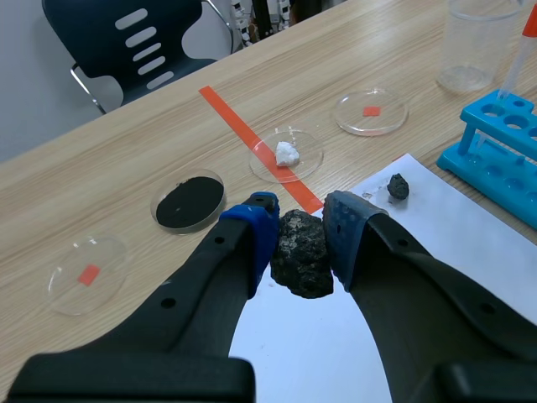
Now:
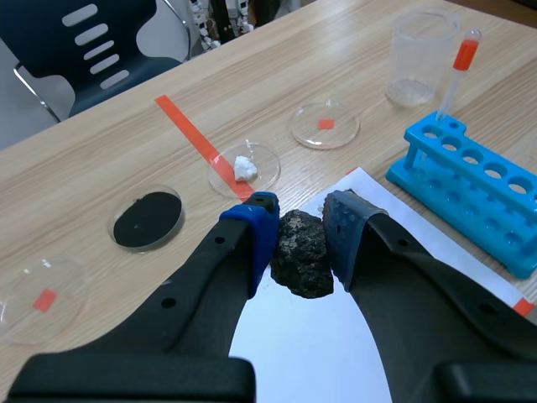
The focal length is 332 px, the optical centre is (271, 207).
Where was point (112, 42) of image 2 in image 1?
[160, 44]
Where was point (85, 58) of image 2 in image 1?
[134, 59]
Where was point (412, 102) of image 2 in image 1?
[466, 89]
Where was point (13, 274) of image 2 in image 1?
[61, 249]
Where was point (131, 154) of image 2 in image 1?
[174, 141]
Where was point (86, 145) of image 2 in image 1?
[132, 132]
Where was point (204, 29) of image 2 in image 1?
[246, 34]
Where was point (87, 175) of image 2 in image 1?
[132, 159]
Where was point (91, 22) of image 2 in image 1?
[141, 25]
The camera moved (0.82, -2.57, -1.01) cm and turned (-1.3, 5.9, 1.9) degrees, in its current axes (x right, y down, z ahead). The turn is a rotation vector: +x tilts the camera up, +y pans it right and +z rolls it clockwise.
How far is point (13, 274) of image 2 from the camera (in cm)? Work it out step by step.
In image 1: (61, 249)
Lens distortion: small
Without the rotation = (61, 249) rotated by (1.3, -5.9, -1.9) degrees = (12, 252)
Shift in y = 252 - 274 = -22 px
Pixels from centre = 252 - 207 = 45 px
Depth = (focal length * move down - pixels from centre * move ahead) / shift = (332 * (-2.57) - 45 * (-1.01)) / (-22) = (-853.24 - (-45.45)) / (-22) = -807.79 / (-22) = 36.7 cm
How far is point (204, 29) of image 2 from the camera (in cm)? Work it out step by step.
In image 1: (246, 34)
Lens distortion: small
Without the rotation = (246, 34) rotated by (1.3, -5.9, -1.9) degrees = (205, 23)
Shift in y = 23 - 29 = -6 px, too small to triangulate
Depth: about 185.4 cm
